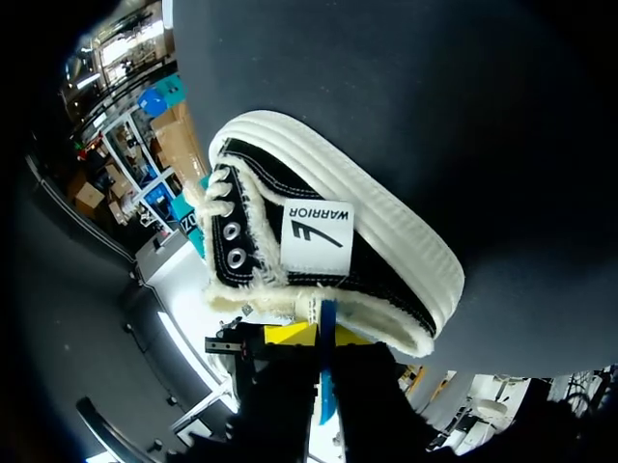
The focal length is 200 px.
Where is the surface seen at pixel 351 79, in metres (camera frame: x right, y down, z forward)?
(0.015, -0.081, 0.073)

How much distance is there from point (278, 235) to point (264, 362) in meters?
0.069

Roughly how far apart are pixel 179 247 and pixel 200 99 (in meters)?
3.557

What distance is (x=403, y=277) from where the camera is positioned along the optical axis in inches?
3.65

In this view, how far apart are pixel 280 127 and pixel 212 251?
0.094 meters

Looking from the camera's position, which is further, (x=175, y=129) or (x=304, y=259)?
(x=175, y=129)

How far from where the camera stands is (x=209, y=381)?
2324 mm

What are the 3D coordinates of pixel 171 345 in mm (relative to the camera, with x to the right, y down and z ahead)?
(-2475, 1642, 2349)

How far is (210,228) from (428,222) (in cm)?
13.2

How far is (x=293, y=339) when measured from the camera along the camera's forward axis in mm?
86

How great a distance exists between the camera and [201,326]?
2.742 metres

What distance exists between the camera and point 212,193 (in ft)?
0.414

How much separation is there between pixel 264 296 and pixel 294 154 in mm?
88

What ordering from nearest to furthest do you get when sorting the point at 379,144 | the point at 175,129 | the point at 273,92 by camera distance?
the point at 379,144
the point at 273,92
the point at 175,129

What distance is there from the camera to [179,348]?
7.819ft

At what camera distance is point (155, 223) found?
2.400 meters

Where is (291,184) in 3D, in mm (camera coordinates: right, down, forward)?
(-19, -37, 118)

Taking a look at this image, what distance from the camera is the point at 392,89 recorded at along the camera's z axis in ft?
0.211

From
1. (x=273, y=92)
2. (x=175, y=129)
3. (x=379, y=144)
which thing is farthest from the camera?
(x=175, y=129)

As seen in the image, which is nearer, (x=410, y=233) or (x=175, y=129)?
(x=410, y=233)

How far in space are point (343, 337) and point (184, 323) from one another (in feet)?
12.071

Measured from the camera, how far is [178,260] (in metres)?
2.944
